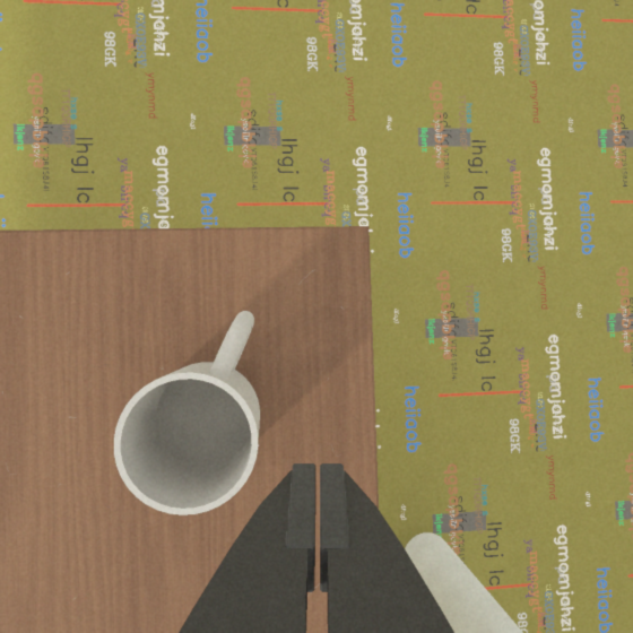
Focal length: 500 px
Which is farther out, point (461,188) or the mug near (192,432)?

Point (461,188) is further.

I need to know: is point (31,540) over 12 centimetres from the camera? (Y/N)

Y

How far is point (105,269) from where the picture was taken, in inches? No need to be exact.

13 inches or so.

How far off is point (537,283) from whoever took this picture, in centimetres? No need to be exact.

That's 99 centimetres.

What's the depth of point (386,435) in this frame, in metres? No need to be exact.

Roughly 0.95 metres from the viewpoint.

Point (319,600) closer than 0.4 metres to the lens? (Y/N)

Y

